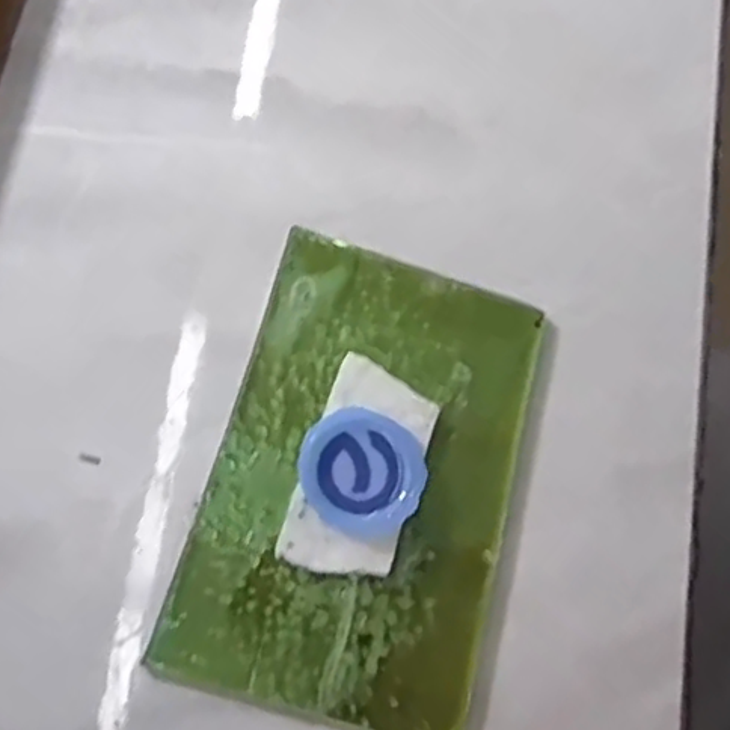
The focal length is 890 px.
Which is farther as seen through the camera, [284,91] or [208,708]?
[284,91]

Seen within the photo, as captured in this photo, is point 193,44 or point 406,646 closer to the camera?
point 406,646

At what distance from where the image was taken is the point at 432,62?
23.5cm

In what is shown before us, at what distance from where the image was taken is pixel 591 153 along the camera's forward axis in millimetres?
230

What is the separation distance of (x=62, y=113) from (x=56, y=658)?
0.132m

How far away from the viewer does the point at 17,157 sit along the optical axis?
216mm

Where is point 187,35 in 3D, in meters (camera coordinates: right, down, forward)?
(-0.047, -0.086, 0.228)

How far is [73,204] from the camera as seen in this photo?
0.697 ft

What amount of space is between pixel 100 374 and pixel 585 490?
11.6cm

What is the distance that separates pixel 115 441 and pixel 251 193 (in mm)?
69

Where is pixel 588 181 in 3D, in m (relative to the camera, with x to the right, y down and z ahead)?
(0.056, -0.046, 0.228)

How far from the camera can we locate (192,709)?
0.190 m

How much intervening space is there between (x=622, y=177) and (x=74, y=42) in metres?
0.146

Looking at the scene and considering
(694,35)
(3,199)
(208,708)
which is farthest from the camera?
(694,35)

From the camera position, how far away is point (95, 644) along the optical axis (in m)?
0.192

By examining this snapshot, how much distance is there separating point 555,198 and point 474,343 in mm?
45

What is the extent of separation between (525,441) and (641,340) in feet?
0.125

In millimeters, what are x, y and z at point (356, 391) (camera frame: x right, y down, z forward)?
(-2, 6, 203)

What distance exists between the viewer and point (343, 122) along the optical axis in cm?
22.7

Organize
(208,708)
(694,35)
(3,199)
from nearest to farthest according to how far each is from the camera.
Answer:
(208,708), (3,199), (694,35)

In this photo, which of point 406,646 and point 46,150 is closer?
point 406,646

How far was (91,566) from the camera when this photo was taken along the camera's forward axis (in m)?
0.195

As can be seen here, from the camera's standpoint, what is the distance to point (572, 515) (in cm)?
20.7
